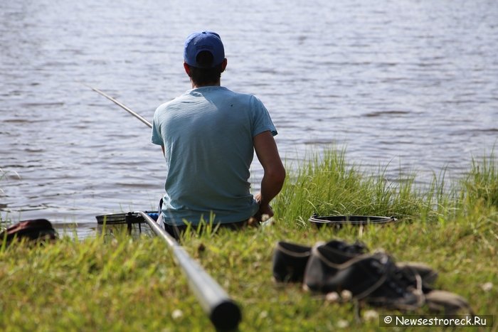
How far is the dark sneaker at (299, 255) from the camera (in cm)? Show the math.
Edges: (274, 250), (366, 249)
True size across the view: about 36.4 cm
Size in the image = sqrt((366 - 274)^2 + (250 - 249)^2) = 92 px
Focal length: about 1650 px
Distance = focal length * true size / size in the image = 1650 * 36.4 / 92 = 652.8 cm
